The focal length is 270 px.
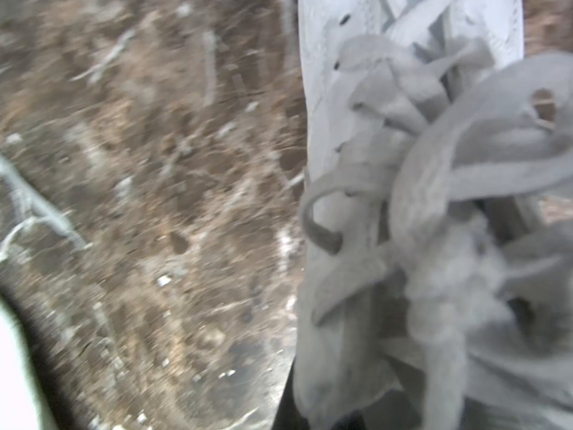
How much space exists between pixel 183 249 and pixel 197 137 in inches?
2.92

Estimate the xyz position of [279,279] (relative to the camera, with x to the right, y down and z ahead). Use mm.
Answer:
(-4, 40, 183)

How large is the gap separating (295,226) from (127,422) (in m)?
0.22

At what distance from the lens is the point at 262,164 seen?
17.6 cm

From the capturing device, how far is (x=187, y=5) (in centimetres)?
17.7

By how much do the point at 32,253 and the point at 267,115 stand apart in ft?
0.74

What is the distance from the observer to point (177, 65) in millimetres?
185

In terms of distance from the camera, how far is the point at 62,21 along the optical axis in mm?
206

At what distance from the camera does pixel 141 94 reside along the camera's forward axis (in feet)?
0.64

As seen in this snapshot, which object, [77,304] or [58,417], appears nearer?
[77,304]

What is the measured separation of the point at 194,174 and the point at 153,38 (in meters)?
0.09

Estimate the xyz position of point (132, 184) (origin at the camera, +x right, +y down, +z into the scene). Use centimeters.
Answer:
(-10.9, -2.0, 20.7)

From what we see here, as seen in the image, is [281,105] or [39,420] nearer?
[281,105]

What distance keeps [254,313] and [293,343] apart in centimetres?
3.3

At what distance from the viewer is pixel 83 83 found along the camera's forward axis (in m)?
0.21

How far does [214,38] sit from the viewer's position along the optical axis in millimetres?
175

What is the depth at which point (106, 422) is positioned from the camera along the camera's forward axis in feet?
0.81

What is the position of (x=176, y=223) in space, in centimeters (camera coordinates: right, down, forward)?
(-7.7, 0.5, 20.1)

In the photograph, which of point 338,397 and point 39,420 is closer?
point 338,397

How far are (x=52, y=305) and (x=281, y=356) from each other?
0.20 m

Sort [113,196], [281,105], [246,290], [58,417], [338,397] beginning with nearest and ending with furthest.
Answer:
[338,397] → [281,105] → [246,290] → [113,196] → [58,417]

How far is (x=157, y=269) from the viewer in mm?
211

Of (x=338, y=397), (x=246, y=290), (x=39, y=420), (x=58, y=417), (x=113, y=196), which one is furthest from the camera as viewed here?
(x=58, y=417)
